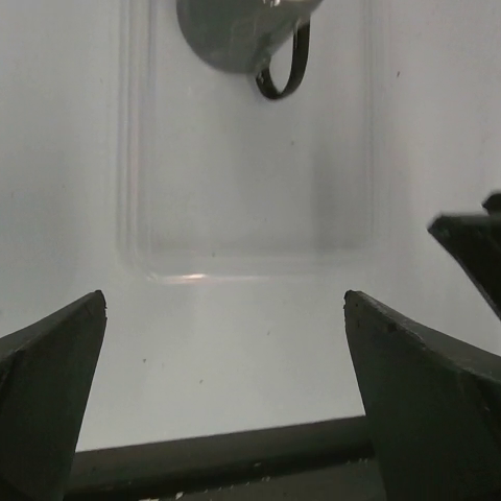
the mug offset from the fingertips along pointing direction (centimeters): 22
the mug left/right from fingers (centimeters; positive means left): -1
